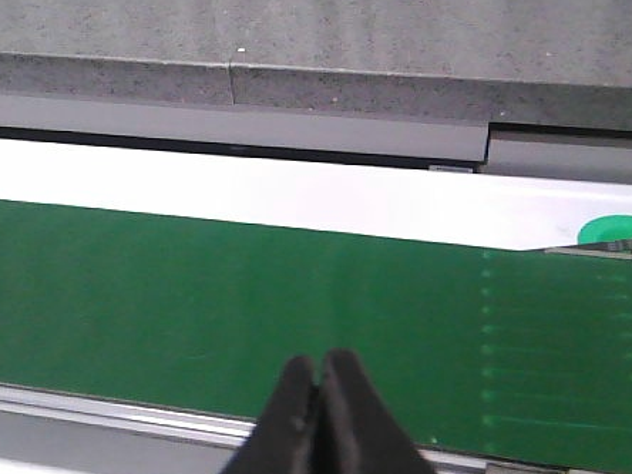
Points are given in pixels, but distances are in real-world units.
Going straight from pixel x=592, y=315 to pixel x=316, y=249 covers 16.3 cm.
Looking at pixel x=316, y=249 and pixel x=249, y=174, the camera sits closer to pixel x=316, y=249.
The distance from the camera to pixel x=309, y=221 comes out to 57.1 cm.
